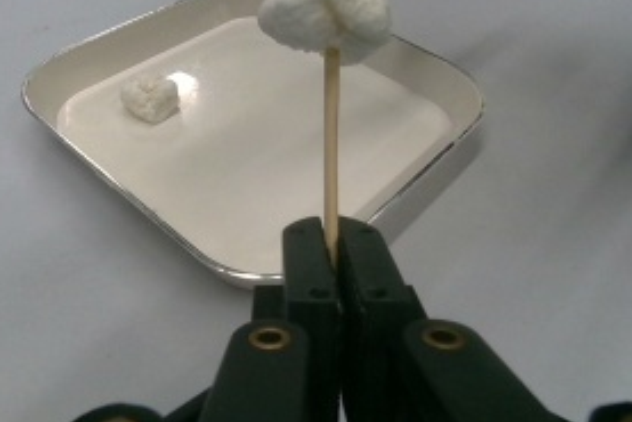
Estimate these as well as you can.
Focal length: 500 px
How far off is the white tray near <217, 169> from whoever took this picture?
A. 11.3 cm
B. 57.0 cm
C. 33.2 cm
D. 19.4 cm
D
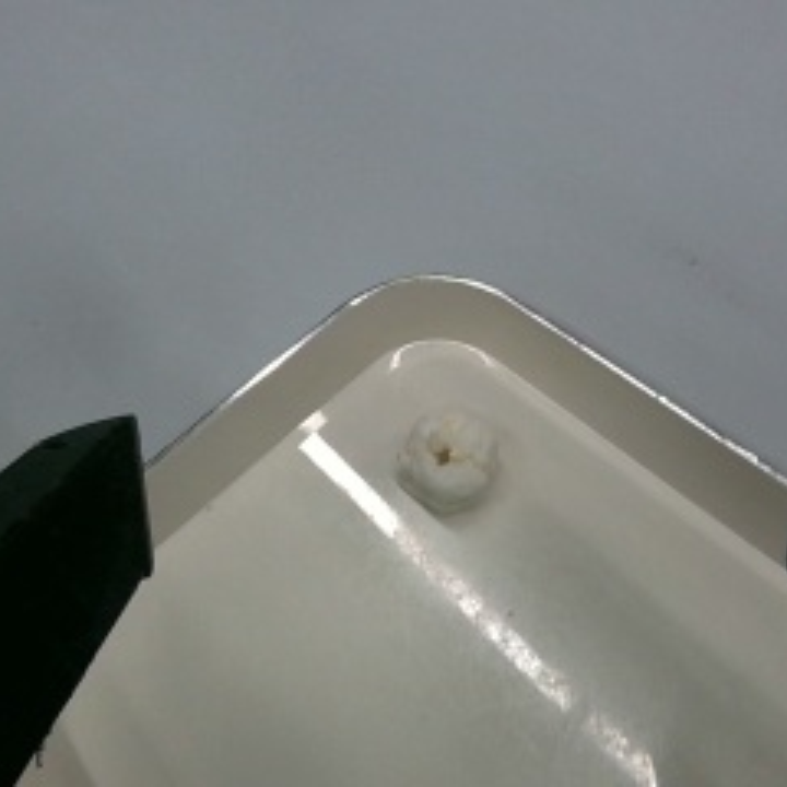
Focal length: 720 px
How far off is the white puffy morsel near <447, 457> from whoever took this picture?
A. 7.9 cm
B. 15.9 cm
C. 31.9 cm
B
